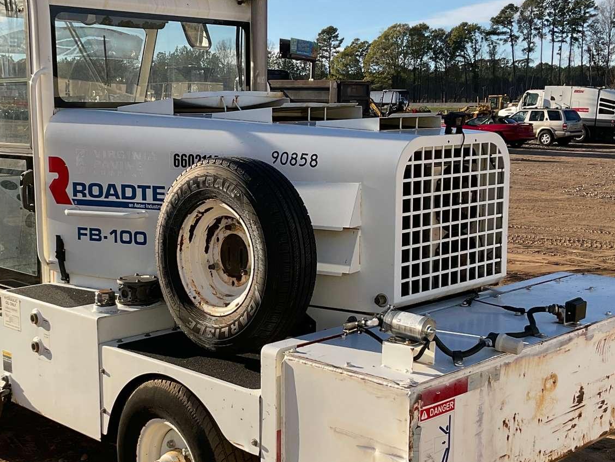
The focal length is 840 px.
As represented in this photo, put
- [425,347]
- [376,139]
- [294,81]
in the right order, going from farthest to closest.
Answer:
[294,81]
[376,139]
[425,347]

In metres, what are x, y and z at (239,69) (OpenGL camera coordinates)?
(-0.47, 1.10, -5.80)

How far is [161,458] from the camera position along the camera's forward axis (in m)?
3.75

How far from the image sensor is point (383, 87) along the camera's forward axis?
78.9m

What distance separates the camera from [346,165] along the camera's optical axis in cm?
379

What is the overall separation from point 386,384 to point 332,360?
32 cm

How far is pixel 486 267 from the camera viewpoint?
4.41 metres

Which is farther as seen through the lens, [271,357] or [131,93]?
[131,93]

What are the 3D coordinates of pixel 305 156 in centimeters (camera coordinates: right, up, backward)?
(-1, 34, -392)

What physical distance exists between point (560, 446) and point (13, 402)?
131 inches

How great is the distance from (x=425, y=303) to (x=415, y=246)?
1.34 feet

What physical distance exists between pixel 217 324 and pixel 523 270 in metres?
7.83

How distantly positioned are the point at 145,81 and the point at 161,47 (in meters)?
0.25

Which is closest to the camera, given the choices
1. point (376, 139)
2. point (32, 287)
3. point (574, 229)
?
point (376, 139)

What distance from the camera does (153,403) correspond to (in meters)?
3.74

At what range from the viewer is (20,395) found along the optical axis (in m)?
4.63

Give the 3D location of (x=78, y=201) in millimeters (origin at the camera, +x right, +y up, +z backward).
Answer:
(-1287, 164, -4675)

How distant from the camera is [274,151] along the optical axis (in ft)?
13.2

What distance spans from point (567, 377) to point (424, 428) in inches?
39.4

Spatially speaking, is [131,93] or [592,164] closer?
[131,93]

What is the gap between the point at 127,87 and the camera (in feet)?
17.1

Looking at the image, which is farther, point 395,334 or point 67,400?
point 67,400

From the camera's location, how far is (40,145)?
4774 millimetres
